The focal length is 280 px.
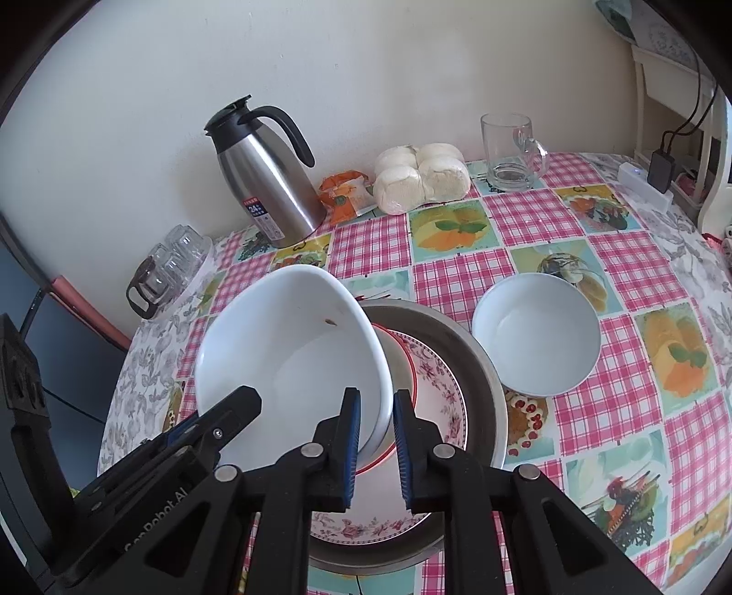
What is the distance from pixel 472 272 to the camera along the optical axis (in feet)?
1.035

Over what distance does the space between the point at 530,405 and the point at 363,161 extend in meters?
0.521

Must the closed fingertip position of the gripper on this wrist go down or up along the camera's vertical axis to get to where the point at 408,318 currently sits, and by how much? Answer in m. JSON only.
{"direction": "up", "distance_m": 0.040}

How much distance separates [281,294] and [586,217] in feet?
1.334

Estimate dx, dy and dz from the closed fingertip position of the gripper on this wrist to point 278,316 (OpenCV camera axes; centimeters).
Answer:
(-5.6, -4.0, 3.3)

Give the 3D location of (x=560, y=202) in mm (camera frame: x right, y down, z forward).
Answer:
(284, -180, 324)

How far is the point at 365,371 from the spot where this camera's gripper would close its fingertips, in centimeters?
2.0

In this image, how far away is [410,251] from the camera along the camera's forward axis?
1.204 ft

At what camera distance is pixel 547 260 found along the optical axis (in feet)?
0.940

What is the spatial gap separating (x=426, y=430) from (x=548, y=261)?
294 mm

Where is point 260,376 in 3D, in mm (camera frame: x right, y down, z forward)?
(-73, 35, 172)

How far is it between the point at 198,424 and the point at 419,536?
5.86 inches

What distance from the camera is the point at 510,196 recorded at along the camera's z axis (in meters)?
0.368

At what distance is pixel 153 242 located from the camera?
2.175 ft

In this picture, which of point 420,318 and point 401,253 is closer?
point 420,318

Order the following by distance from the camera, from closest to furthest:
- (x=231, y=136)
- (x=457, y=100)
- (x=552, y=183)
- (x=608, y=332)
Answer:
(x=608, y=332)
(x=231, y=136)
(x=552, y=183)
(x=457, y=100)

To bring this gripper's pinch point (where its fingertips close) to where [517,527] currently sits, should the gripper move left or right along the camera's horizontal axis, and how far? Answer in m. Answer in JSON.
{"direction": "right", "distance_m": 0.036}

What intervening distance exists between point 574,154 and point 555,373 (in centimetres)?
48.7

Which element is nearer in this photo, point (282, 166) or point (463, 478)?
point (463, 478)

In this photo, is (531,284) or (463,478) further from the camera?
(531,284)

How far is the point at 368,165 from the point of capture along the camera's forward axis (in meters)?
0.514

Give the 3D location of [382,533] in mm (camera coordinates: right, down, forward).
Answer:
(8, 145, 154)

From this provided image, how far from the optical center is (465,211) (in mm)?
375

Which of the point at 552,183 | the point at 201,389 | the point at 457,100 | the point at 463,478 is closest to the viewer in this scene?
the point at 463,478

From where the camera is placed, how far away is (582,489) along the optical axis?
0.154 meters

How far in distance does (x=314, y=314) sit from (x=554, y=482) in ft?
0.761

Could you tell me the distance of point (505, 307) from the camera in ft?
0.780
